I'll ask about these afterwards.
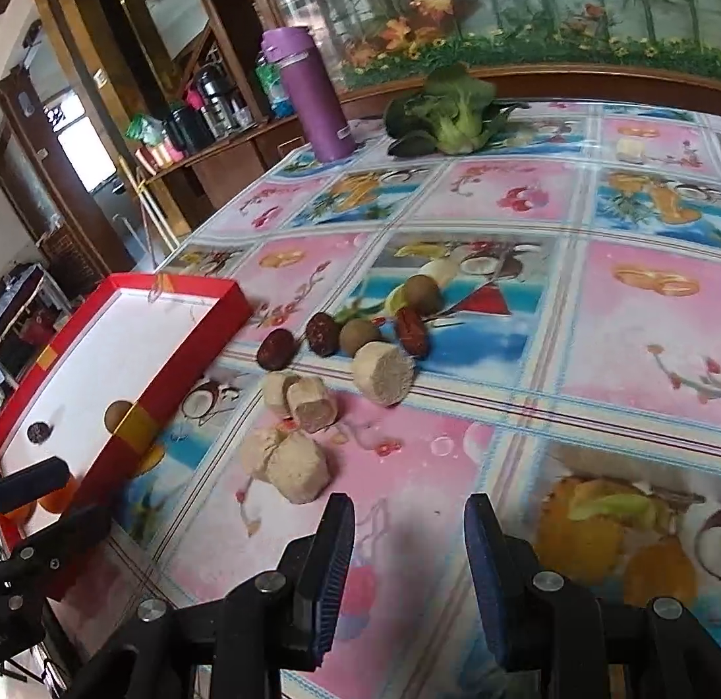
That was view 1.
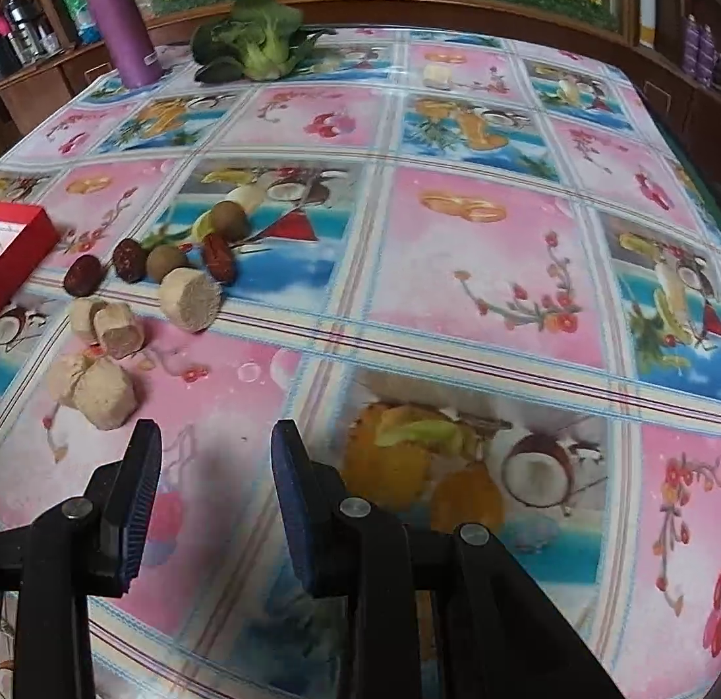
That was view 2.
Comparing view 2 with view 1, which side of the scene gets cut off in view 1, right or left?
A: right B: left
A: right
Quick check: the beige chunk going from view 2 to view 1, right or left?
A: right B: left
A: right
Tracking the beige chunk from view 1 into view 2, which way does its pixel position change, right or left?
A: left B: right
A: left
